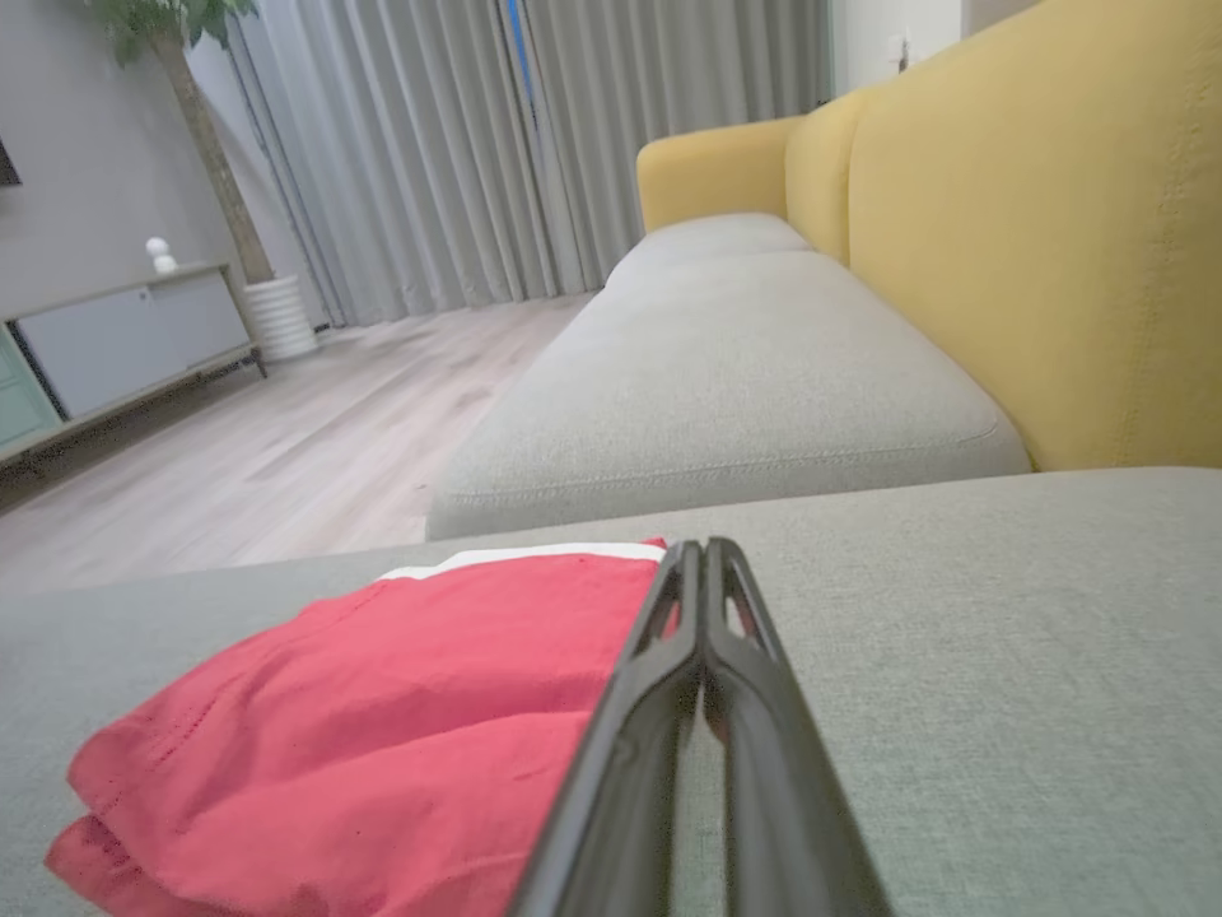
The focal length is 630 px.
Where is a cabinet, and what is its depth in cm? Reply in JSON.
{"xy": [122, 339], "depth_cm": 202.9}
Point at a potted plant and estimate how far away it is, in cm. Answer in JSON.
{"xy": [279, 317], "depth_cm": 278.8}
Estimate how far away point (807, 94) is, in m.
3.02
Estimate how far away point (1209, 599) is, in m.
0.26
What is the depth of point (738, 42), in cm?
292.5
